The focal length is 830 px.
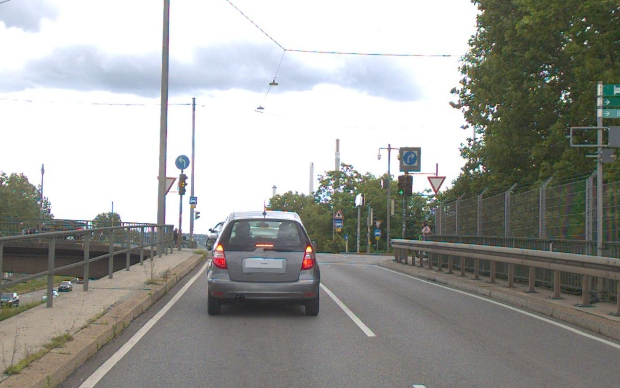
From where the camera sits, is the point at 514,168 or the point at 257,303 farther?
the point at 514,168

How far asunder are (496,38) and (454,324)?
608 inches

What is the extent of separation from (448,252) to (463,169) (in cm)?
865

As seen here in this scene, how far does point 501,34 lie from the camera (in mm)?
25447

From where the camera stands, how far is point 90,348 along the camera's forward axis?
28.0ft

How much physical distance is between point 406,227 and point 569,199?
5501 cm

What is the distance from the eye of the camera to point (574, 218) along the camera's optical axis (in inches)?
776

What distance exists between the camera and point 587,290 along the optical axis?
45.2 ft

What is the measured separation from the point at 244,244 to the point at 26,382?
6047 mm

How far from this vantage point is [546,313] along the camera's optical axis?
44.9 ft

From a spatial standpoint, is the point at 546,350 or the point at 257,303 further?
the point at 257,303

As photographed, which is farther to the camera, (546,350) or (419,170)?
(419,170)

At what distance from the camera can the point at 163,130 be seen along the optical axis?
31588 millimetres

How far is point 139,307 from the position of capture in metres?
12.2

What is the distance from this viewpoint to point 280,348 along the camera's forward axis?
371 inches

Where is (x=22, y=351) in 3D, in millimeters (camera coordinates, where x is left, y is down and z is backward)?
(2764, 1441, -7932)

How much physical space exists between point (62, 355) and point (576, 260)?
9376 mm

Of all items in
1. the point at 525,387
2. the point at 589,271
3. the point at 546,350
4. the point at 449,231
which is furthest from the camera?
the point at 449,231

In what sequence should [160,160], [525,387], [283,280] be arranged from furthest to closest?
[160,160], [283,280], [525,387]

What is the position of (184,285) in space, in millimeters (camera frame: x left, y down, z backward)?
(2687, 1868, -17791)

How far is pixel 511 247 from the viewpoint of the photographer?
1993 cm

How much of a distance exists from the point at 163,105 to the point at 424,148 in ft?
37.2

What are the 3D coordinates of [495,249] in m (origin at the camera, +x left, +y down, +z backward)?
(-4.11, 1.17, -18.62)
